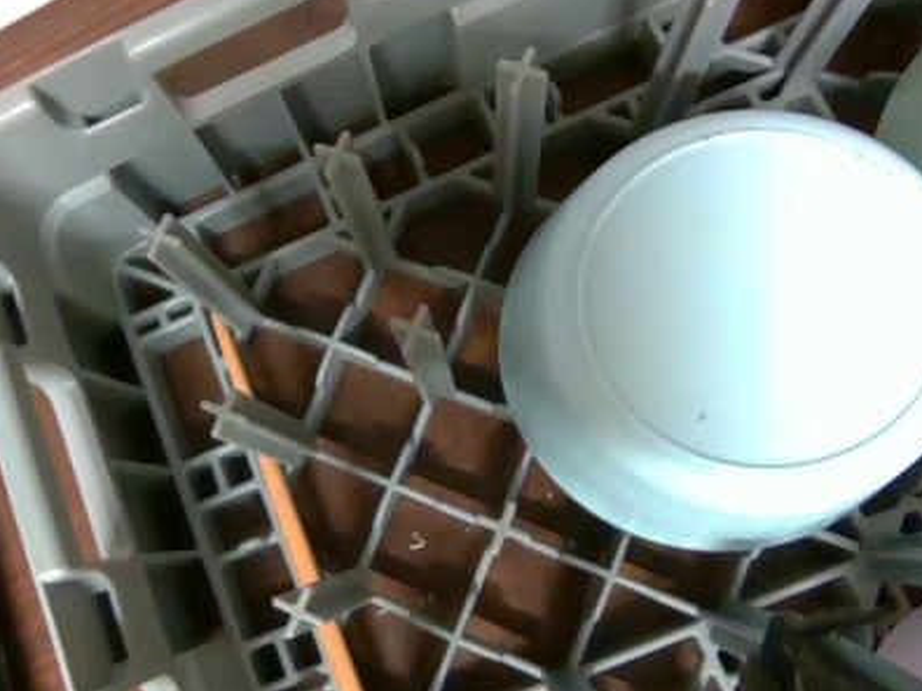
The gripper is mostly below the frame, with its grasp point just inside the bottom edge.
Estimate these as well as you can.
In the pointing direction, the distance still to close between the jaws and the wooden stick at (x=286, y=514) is 0.148 meters.
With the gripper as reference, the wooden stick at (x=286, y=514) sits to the left.
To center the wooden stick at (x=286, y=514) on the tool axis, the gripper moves 0.028 meters left and 0.070 meters down.
